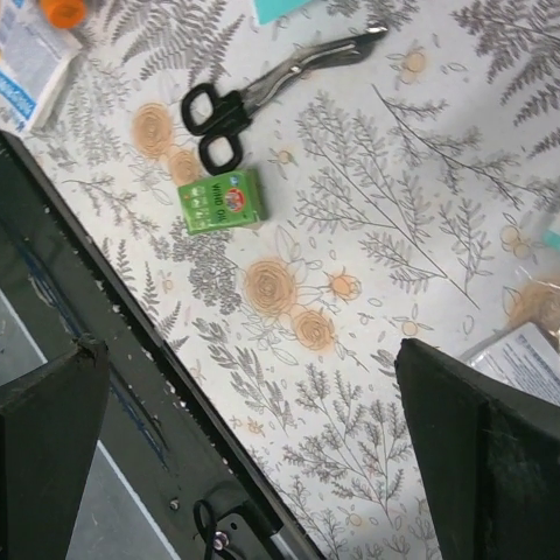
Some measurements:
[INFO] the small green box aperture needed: 3 centimeters
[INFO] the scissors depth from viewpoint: 29 centimeters
